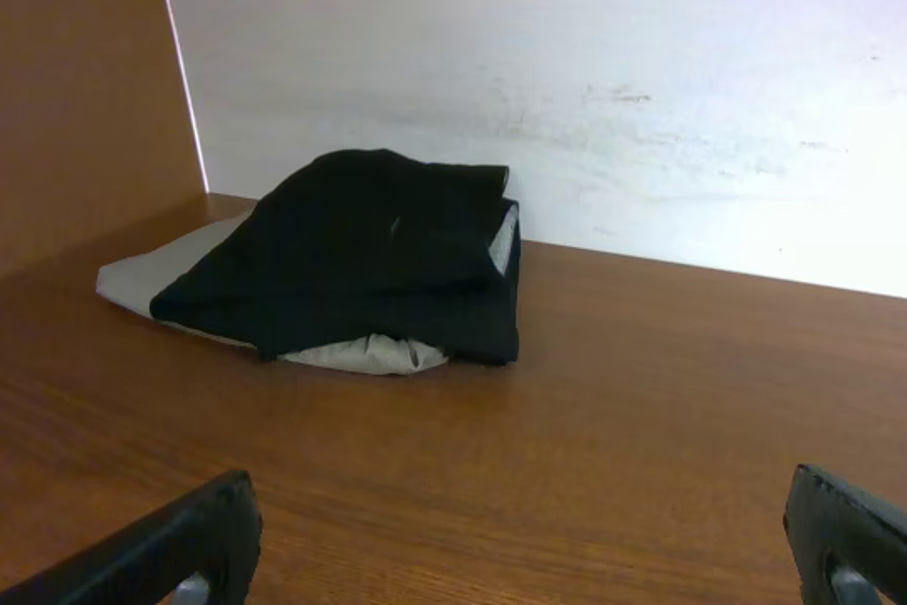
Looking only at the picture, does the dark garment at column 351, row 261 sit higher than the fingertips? Yes.
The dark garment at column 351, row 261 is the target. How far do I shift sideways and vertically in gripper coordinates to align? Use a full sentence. The gripper should go 146 mm to the left and 95 mm down.
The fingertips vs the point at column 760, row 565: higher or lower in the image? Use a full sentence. The fingertips are higher in the image.
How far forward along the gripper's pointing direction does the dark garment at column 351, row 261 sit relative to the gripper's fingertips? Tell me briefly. Around 349 mm to go.
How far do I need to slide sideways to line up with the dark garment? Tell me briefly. 146 mm to the left or so.
